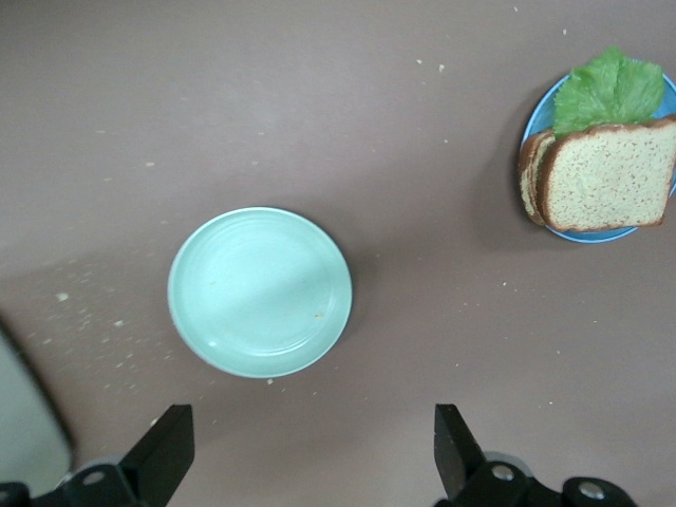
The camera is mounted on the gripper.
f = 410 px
fingers -> the lettuce located at (606, 91): lateral, vertical, depth? No need to be exact.

Right: 28 cm / up: 21 cm / forward: 27 cm.

Determine whether the mint plate located at (260, 292) is positioned to the right of the gripper in the frame. Answer yes or no.

No.

